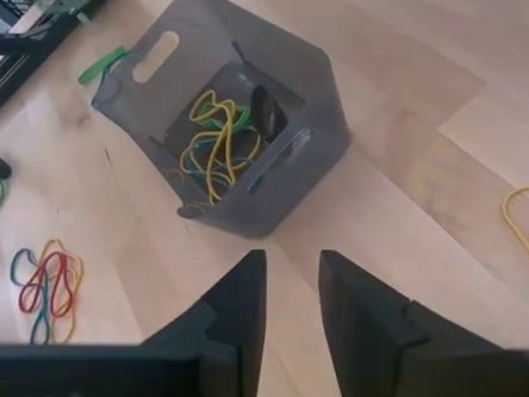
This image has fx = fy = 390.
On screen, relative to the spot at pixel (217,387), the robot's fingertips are higher.
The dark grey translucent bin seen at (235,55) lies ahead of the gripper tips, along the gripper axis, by 12.7in.
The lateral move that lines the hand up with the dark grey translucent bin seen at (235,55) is 1.3in to the left.
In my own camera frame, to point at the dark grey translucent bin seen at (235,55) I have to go up.
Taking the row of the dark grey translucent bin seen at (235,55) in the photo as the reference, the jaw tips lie below it.
